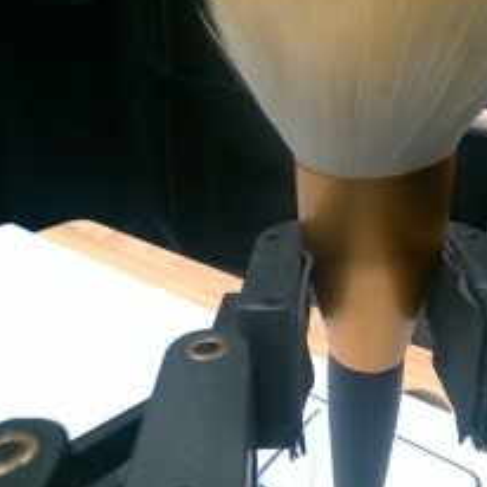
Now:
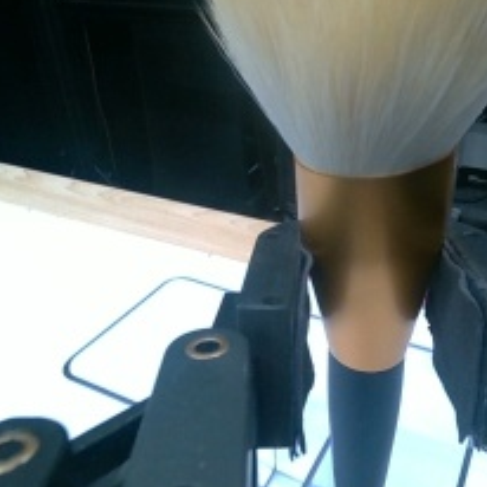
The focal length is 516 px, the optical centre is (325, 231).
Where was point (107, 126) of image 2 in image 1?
[172, 183]
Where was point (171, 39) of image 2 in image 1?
[242, 113]
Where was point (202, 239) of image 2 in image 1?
hidden
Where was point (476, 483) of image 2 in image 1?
out of view
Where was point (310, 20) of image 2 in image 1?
moved
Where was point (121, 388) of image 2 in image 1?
hidden
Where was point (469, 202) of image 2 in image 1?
out of view
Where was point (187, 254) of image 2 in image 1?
hidden
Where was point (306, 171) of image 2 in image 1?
on the gripper
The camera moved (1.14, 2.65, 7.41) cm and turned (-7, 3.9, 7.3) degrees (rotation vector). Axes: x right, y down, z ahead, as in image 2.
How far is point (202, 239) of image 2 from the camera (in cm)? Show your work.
Match in image 1: hidden, so can't triangulate
Depth: about 46.4 cm
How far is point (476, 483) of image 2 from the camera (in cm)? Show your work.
Match in image 1: out of view, so can't triangulate
Depth: about 24.3 cm
